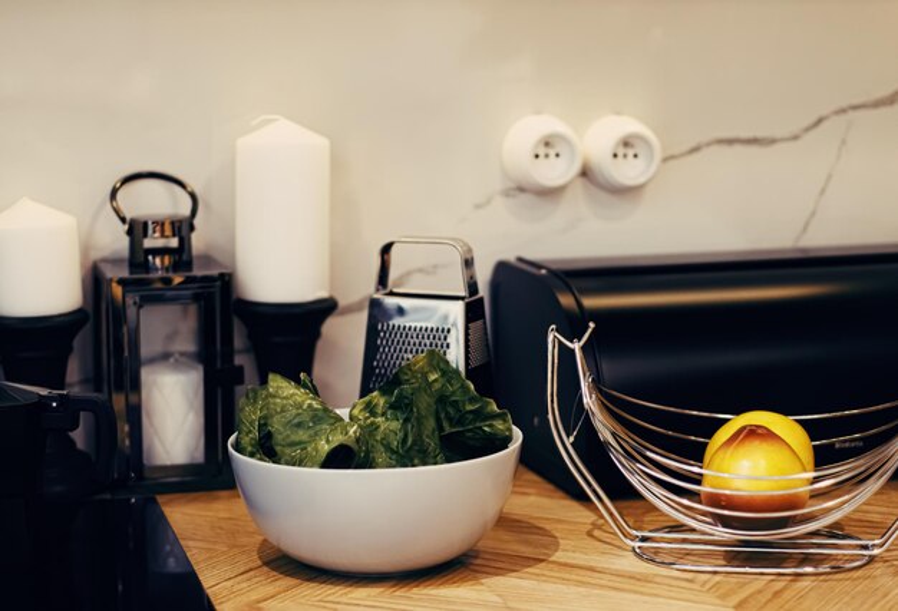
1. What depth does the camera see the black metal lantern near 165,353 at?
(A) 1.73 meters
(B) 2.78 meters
A
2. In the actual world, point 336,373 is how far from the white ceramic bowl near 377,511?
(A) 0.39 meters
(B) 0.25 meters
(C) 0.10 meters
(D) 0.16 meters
A
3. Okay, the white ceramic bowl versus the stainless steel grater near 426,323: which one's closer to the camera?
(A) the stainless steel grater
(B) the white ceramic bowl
B
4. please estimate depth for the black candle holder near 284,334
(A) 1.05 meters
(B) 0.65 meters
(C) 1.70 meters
C
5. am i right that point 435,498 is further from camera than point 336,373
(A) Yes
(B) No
B
